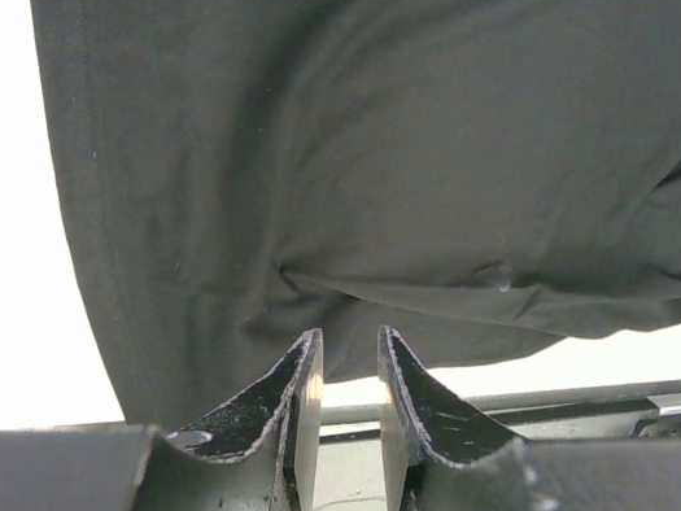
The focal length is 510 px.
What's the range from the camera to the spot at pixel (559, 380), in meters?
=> 0.458 meters
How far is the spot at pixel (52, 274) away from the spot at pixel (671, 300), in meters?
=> 0.466 meters
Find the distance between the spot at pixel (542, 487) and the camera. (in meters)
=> 0.036 meters
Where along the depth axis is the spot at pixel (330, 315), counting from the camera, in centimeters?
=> 35.4 centimeters
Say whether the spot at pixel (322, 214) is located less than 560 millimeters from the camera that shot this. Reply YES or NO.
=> YES
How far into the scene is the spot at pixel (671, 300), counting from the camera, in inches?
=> 16.5 inches
